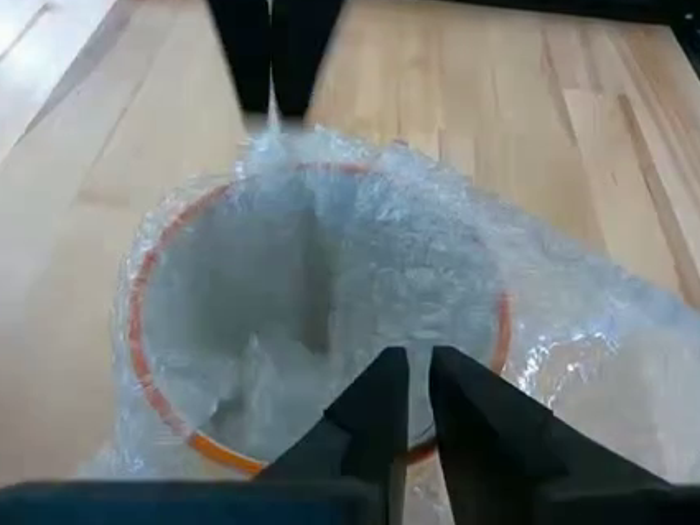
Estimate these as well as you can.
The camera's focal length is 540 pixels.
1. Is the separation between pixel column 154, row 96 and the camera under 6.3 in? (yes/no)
No
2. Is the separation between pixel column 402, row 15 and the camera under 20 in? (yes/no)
Yes
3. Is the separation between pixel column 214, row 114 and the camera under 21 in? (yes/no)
Yes
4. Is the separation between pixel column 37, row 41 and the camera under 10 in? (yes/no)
No
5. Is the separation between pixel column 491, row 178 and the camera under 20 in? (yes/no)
Yes
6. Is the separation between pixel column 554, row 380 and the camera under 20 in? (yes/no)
Yes
